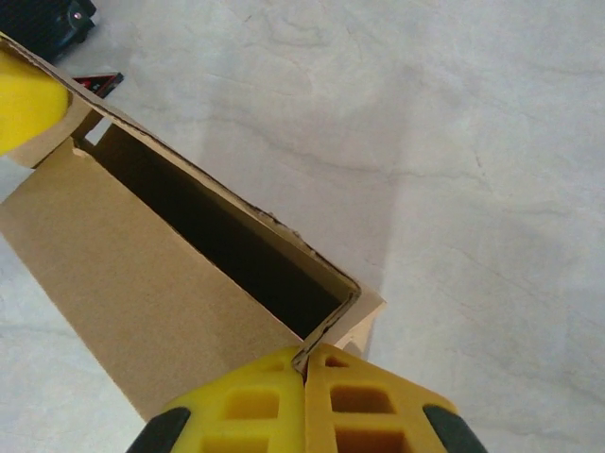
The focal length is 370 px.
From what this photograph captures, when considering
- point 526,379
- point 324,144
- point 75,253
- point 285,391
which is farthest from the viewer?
point 324,144

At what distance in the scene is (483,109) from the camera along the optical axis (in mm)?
301

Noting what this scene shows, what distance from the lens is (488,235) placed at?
0.854ft

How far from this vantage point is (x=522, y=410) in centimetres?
21.6

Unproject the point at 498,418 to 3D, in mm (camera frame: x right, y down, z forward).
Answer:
(118, 113, 217)

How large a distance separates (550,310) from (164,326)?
9.27 inches

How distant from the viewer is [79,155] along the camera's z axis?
146 millimetres

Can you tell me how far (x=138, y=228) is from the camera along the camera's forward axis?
5.08 inches

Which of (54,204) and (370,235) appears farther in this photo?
(370,235)

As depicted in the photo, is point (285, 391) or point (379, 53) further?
point (379, 53)

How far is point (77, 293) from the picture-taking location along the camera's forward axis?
12.5 cm

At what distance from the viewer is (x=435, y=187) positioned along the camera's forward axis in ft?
0.928

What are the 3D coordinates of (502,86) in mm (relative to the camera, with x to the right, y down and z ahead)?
(170, -118, 306)

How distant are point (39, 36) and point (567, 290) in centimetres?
55.5

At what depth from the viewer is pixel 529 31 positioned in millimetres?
323

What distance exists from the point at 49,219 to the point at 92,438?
0.202 metres

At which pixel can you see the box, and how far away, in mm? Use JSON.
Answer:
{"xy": [142, 274], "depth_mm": 123}

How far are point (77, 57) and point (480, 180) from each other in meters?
0.467
